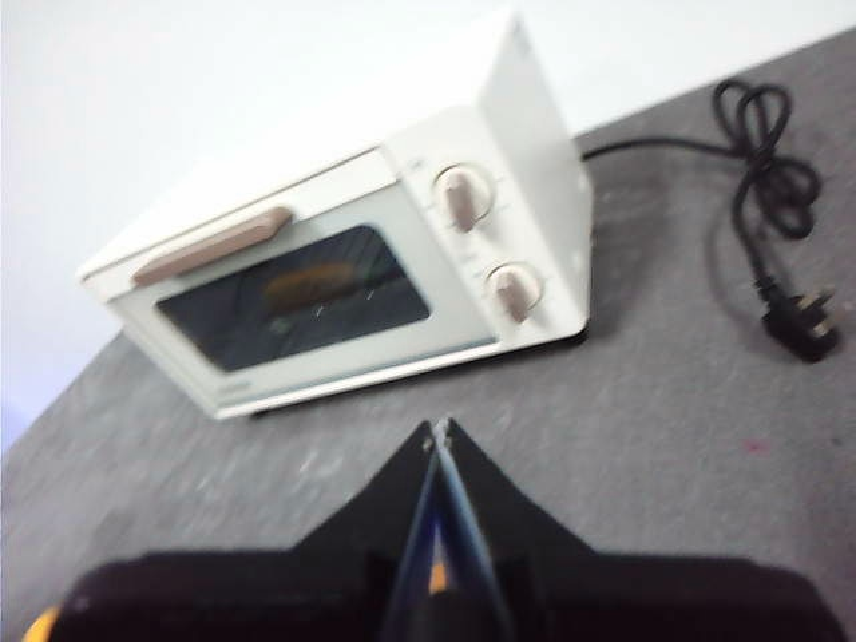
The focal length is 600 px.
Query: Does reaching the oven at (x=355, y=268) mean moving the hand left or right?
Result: Left
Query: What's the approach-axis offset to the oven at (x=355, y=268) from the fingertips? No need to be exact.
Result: About 0.29 m
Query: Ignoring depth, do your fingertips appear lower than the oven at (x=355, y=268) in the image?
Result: Yes
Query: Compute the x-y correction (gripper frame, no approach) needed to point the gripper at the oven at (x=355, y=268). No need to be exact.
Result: 0.06 m left, then 0.05 m down
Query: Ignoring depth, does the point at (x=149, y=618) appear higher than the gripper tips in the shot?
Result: No
